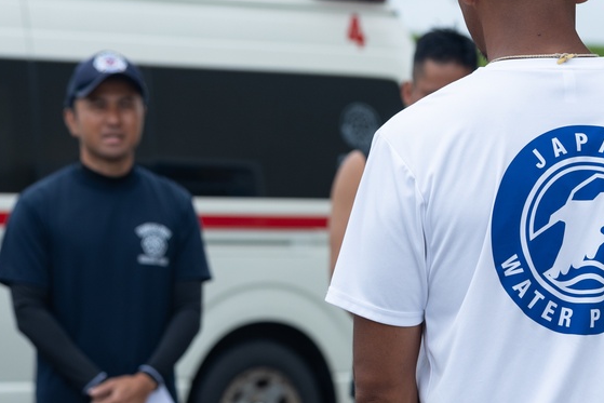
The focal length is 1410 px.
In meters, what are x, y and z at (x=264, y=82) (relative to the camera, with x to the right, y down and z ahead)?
(-0.21, -0.65, 7.73)

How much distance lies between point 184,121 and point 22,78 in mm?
912

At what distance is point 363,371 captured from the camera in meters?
2.04

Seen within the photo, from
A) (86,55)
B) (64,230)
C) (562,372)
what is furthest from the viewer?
(86,55)

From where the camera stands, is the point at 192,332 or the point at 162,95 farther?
the point at 162,95

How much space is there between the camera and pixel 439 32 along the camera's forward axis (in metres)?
4.37

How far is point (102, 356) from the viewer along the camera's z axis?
12.4ft

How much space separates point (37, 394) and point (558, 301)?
220cm

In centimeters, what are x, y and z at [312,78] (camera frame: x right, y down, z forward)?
(6, -69, 787)

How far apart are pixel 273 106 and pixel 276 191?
48 centimetres

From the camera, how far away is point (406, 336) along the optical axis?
1.99 meters

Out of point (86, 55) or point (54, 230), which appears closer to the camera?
point (54, 230)

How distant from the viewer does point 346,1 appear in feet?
26.4

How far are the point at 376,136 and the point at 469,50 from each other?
2.40m

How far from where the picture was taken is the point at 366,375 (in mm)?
2035

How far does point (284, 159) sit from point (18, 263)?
4093 mm

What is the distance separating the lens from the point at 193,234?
400cm

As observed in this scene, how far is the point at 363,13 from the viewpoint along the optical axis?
810 centimetres

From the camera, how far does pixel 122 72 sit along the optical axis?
3995 mm

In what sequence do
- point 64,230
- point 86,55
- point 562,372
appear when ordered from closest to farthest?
point 562,372, point 64,230, point 86,55

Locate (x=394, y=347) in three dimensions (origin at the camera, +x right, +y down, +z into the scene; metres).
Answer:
(0.13, 0.20, 2.00)

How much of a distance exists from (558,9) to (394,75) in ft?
19.9

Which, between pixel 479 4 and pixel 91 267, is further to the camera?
pixel 91 267
